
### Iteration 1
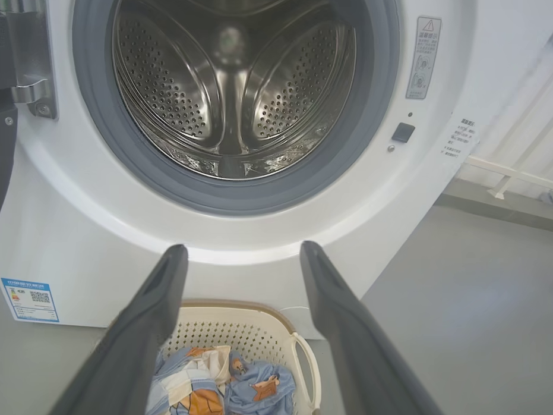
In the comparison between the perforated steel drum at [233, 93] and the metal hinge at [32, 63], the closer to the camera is the metal hinge.

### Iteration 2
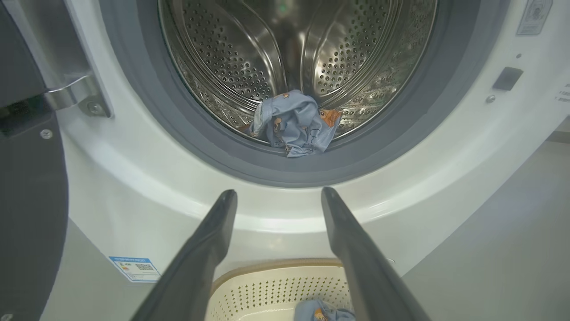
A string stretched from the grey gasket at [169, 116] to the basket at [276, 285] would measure 33 cm.
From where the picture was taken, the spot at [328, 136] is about 30 cm away.
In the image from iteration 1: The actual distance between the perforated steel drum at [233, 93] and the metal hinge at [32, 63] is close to 37 cm.
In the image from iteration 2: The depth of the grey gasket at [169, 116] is 20 cm.
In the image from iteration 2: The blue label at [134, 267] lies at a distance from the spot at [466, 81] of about 51 cm.
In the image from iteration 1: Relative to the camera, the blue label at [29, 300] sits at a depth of 39 cm.
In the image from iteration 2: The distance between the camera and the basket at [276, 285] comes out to 38 cm.
